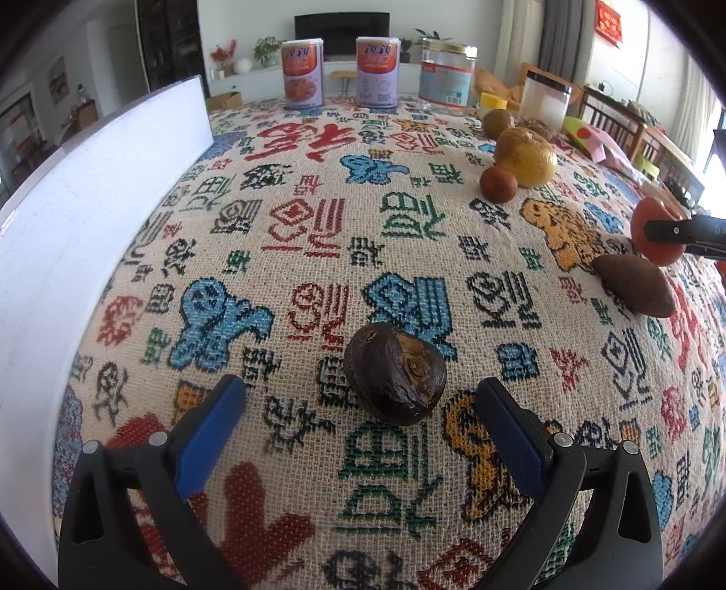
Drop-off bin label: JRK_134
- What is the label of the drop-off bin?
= JRK_134
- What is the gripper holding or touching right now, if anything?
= Nothing but perhaps the cloth
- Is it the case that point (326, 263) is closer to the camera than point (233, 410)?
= no
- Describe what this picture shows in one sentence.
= A two-fingered gripper with blue pads reaches over a table covered with a colourful patterned cloth, with a dark shrivelled fruit between its fingers and other fruit, cans and jars further back.
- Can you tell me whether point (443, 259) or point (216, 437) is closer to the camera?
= point (216, 437)
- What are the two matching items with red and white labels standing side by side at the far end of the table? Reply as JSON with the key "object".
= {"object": "cans"}
